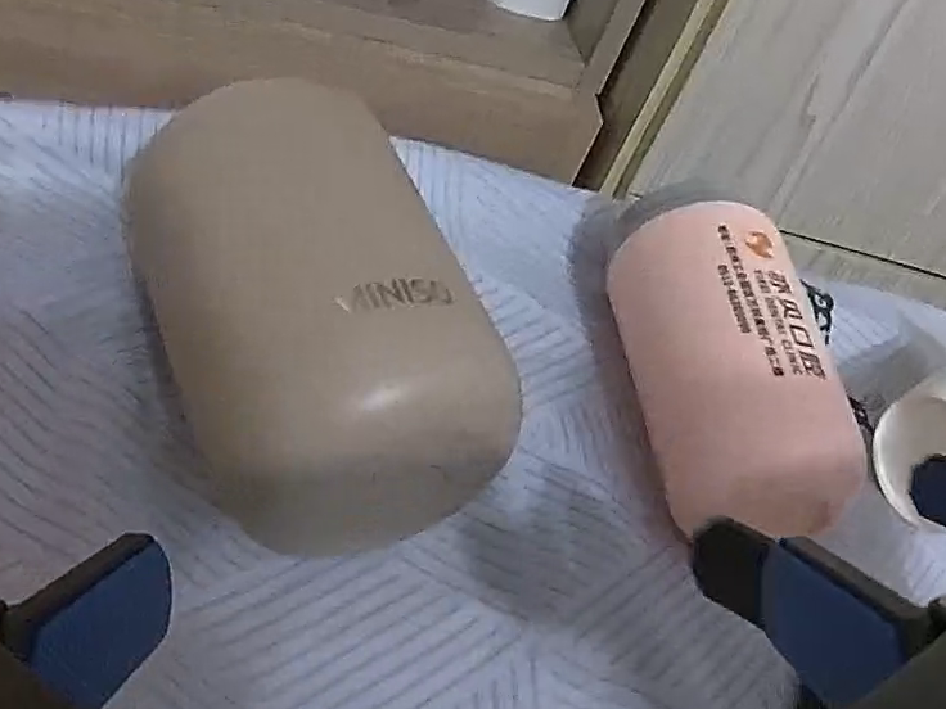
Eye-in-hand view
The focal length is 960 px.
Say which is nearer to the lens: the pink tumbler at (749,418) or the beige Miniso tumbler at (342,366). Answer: The beige Miniso tumbler.
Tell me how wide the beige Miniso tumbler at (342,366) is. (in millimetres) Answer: 71 mm.
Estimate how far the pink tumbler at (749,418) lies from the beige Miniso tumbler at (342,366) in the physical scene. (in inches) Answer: 4.7 in.
